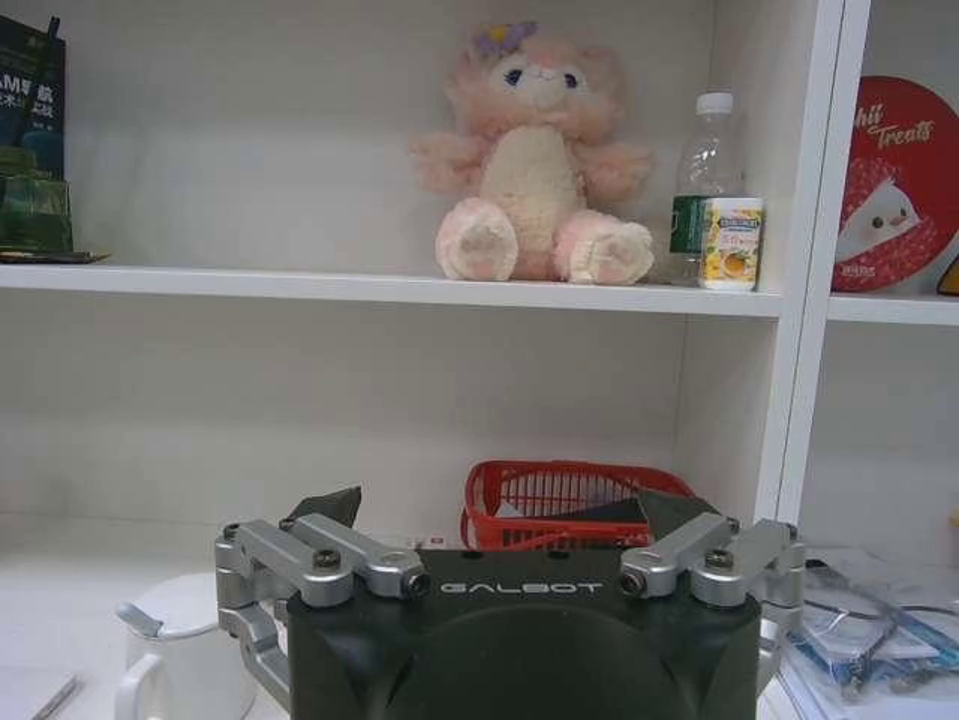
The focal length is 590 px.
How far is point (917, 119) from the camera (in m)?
0.59
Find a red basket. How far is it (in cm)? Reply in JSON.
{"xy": [537, 488], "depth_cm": 74.3}
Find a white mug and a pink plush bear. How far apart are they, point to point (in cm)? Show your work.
White mug: pixel (188, 674), depth ≈ 41.9 cm
Pink plush bear: pixel (534, 158), depth ≈ 57.2 cm
Offset across the image ≈ 50.2 cm
Depth offset = 57.2 − 41.9 = 15.3 cm
Straight-line distance = √(offset across the image² + depth offset²) = √(50.2² + 15.3²) = 52.5 cm
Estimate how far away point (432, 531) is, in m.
0.77
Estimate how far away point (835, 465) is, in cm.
73.5
